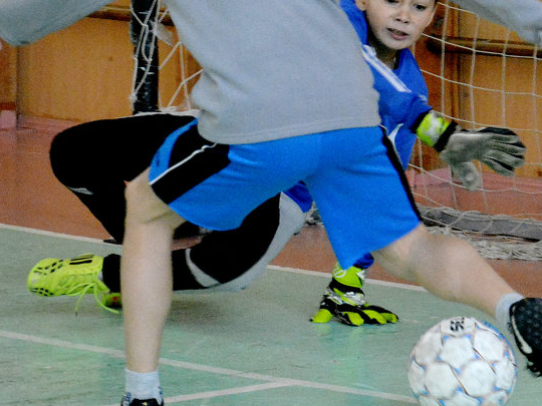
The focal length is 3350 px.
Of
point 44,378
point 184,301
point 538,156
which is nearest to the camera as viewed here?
point 44,378

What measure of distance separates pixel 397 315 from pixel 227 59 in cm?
344

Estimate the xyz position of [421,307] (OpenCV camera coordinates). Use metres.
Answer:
(0.48, 0.34, 10.78)

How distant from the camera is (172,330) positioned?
1005 centimetres

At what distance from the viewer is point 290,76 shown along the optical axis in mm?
7158

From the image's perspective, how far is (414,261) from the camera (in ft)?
25.7

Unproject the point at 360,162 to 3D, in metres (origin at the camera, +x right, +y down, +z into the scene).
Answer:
(0.20, -0.09, 7.62)

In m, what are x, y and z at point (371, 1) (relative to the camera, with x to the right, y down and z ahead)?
(0.30, -0.61, 10.09)

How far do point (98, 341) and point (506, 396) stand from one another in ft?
6.71

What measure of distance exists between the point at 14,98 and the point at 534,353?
12600 mm

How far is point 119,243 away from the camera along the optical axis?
36.4 feet

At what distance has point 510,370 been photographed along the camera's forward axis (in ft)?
26.3

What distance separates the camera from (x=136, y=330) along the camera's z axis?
7534mm

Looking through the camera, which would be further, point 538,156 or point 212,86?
point 538,156

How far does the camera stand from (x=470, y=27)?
16341 mm

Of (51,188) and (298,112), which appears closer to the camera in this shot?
(298,112)

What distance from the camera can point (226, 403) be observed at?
330 inches

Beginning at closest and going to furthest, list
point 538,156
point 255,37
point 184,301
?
1. point 255,37
2. point 184,301
3. point 538,156

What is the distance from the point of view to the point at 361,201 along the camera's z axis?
7.73 metres

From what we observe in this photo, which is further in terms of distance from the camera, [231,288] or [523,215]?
[523,215]

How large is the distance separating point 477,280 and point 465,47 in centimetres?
825

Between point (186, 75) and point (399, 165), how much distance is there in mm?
10280

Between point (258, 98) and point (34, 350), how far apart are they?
97.7 inches
